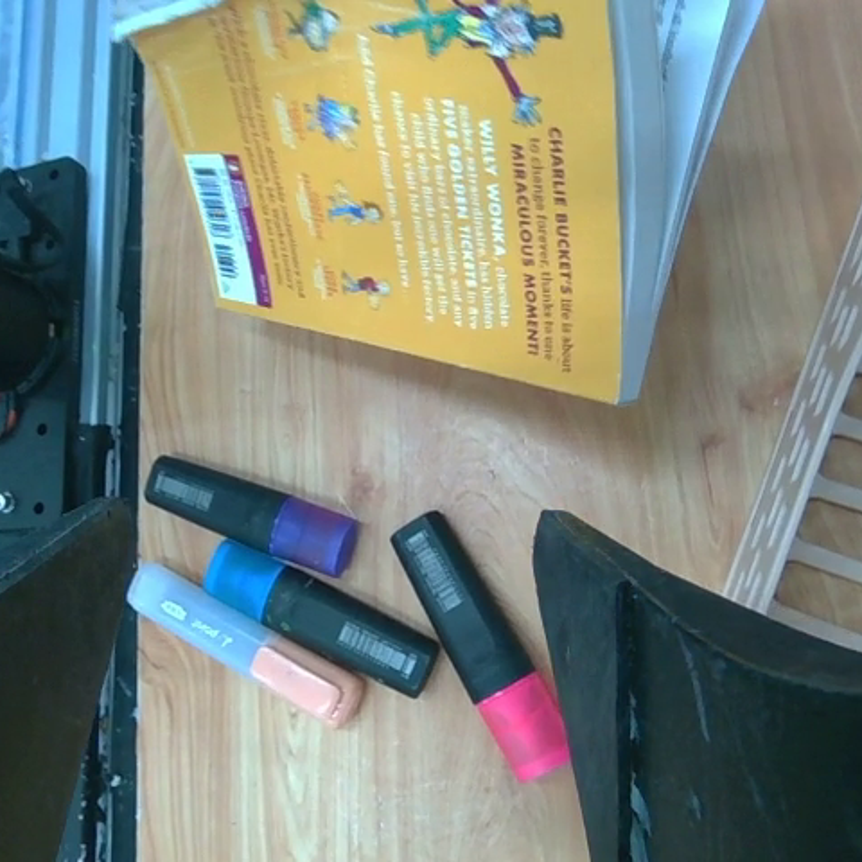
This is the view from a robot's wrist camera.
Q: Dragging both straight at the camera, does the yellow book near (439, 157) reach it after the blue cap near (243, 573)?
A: no
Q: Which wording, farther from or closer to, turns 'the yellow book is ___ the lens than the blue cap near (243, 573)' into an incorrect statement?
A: farther from
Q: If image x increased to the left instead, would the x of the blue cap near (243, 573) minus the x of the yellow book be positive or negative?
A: positive
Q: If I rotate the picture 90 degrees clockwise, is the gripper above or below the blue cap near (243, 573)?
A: below
